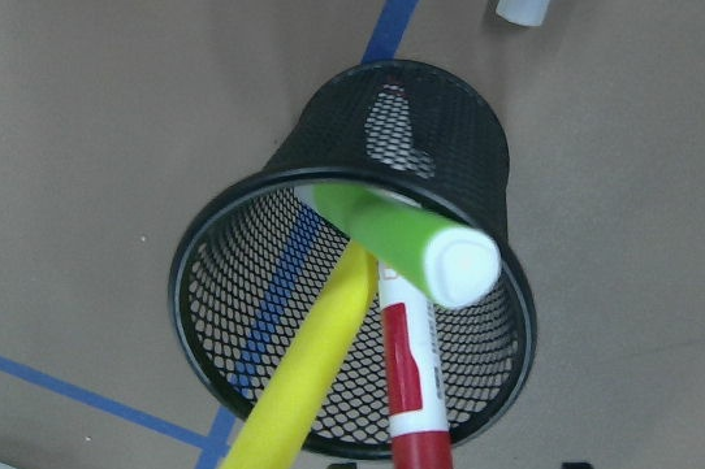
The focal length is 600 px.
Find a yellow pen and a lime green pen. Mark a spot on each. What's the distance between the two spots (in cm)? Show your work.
Yellow pen: at (311, 373), depth ≈ 14.0 cm
Lime green pen: at (401, 238), depth ≈ 12.1 cm
Offset across the image ≈ 4.0 cm
Depth offset = 14.0 - 12.1 = 1.9 cm
Total distance = √(offset across the image² + depth offset²) = √(4.0² + 1.9²) = 4.4 cm
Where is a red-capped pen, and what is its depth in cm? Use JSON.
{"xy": [418, 446], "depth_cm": 13.6}
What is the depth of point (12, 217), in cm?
26.1
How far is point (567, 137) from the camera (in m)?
0.218
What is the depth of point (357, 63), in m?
0.215
